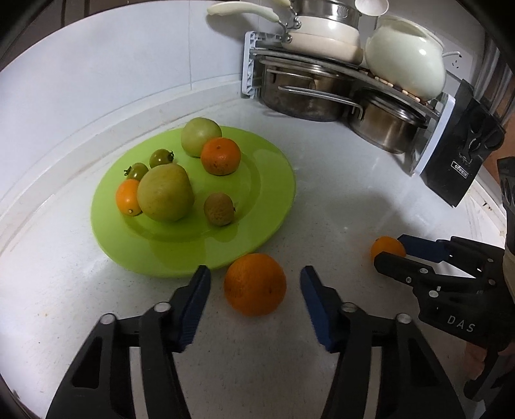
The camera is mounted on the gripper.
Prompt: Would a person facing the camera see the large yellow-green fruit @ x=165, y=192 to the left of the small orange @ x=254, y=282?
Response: no

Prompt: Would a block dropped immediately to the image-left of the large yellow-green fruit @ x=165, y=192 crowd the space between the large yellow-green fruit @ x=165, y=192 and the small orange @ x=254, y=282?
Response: no

